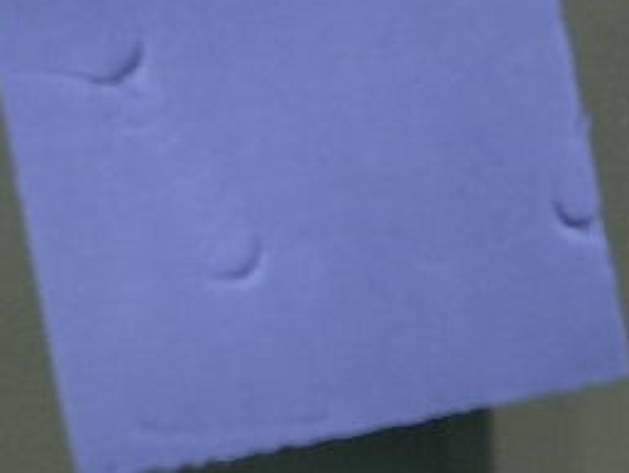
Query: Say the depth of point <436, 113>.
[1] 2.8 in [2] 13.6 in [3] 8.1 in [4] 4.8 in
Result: [4]
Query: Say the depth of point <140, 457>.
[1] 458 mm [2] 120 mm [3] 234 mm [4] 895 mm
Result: [2]
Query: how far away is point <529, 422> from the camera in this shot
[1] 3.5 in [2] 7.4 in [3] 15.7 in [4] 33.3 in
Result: [2]
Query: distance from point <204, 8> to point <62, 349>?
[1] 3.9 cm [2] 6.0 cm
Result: [1]
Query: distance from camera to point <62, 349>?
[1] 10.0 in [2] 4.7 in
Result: [2]
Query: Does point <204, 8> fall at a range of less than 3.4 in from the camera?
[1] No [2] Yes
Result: [1]
